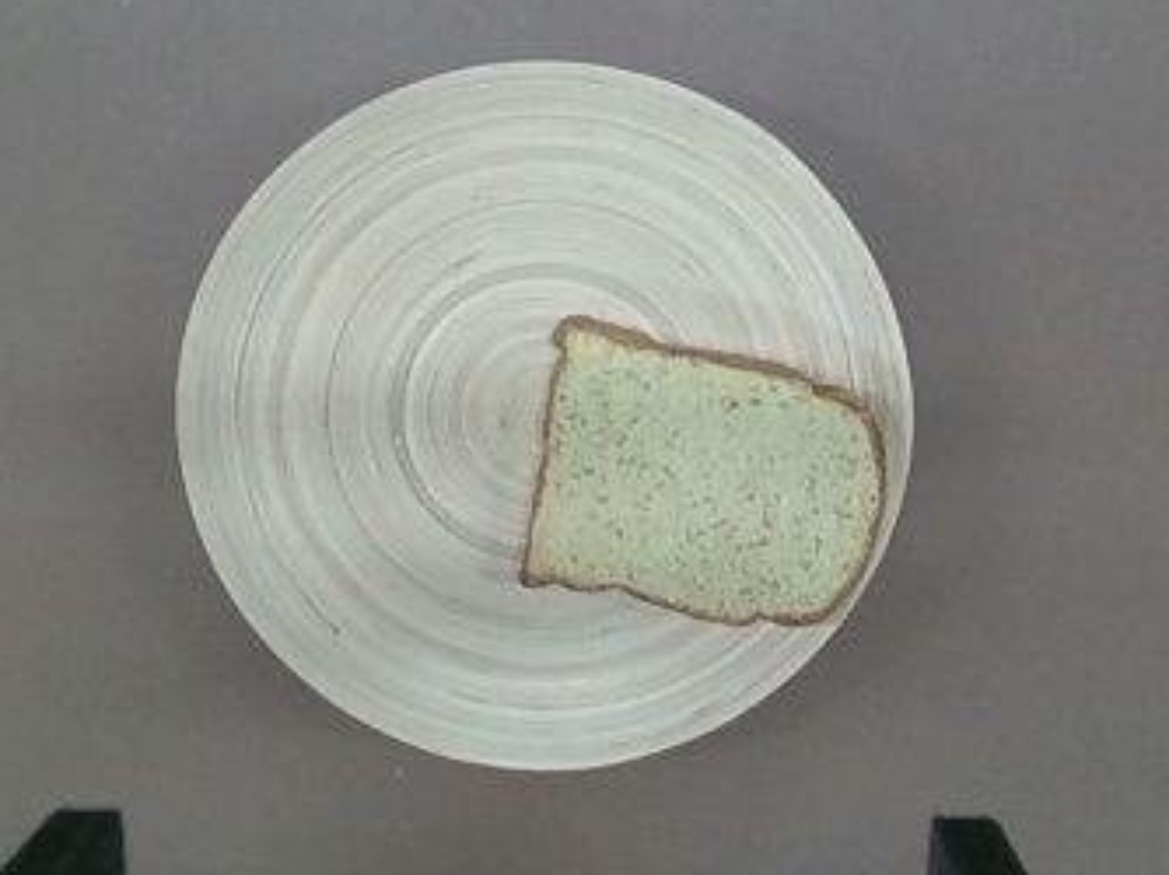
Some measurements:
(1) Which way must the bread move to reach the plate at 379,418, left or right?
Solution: Left
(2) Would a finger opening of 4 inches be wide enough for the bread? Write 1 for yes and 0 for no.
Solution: 0
